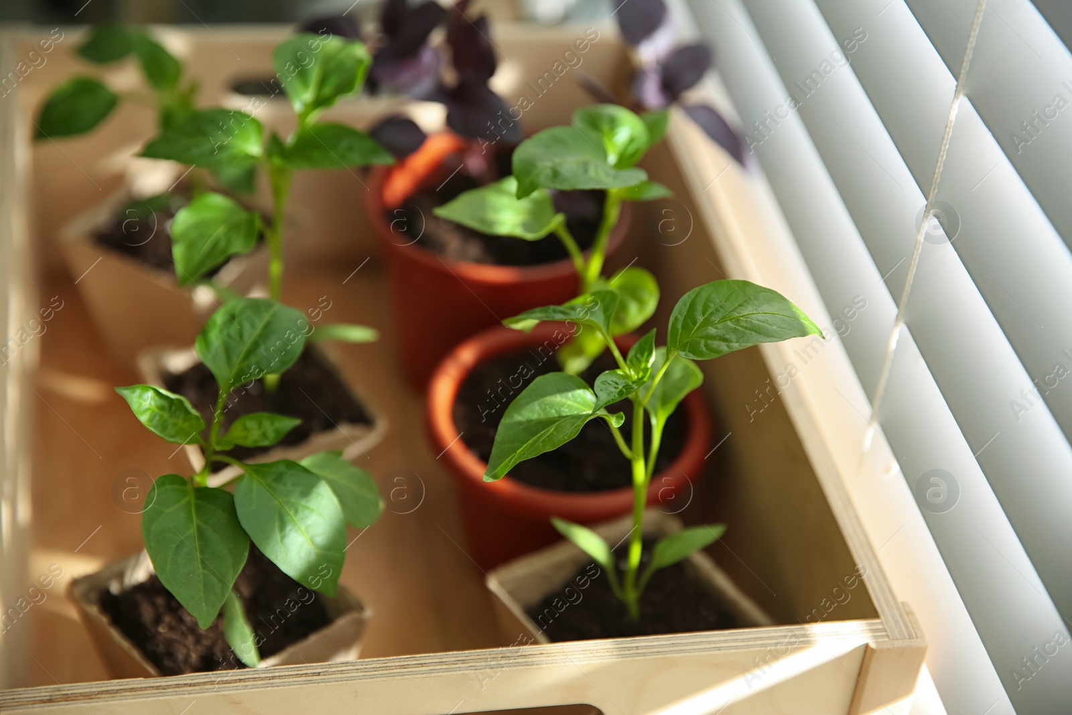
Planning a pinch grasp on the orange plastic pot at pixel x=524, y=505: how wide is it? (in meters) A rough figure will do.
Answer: 0.09
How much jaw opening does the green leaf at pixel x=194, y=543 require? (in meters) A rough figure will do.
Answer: 0.03
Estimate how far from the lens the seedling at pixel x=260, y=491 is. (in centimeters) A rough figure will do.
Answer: 45
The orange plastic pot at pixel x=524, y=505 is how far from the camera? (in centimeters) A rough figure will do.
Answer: 52
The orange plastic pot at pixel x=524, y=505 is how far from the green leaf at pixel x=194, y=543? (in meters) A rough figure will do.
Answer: 0.13
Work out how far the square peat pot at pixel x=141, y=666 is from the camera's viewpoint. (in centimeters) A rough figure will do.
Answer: 48
